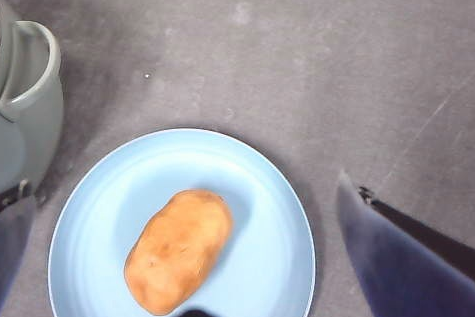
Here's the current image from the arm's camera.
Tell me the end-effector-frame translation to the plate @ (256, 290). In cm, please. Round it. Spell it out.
Five centimetres to the right, eighteen centimetres down, fifteen centimetres forward
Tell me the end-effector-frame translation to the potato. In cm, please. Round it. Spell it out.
One centimetre to the left, thirteen centimetres down, thirteen centimetres forward
